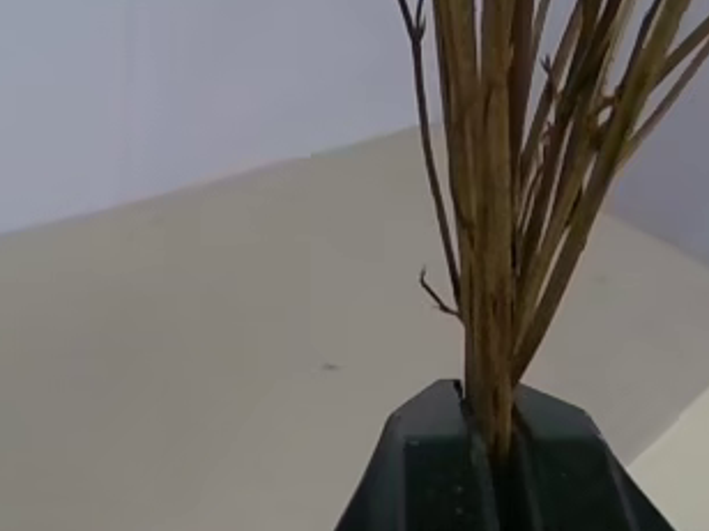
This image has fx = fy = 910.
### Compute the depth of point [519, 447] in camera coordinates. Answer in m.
about 0.078 m

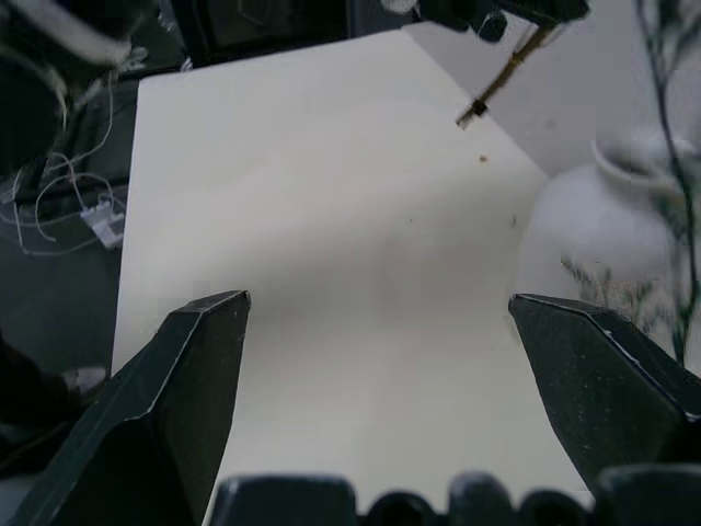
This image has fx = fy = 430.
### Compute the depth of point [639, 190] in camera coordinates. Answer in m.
about 0.204 m

